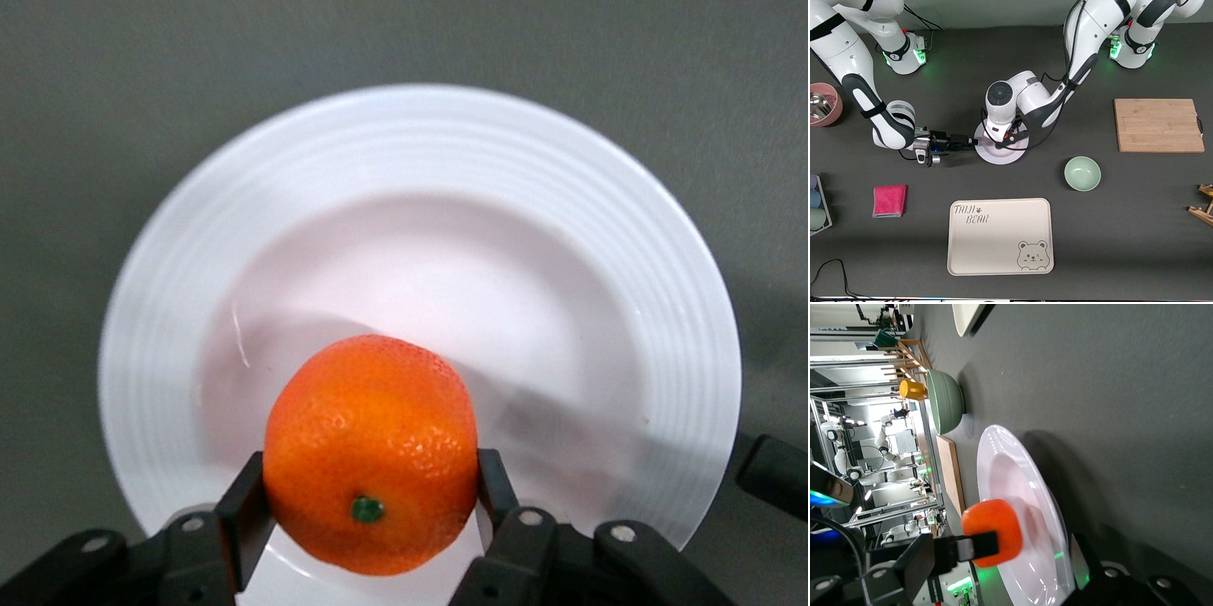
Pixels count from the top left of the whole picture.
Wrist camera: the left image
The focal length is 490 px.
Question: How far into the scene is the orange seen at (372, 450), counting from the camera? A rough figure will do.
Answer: 5 in, roughly.

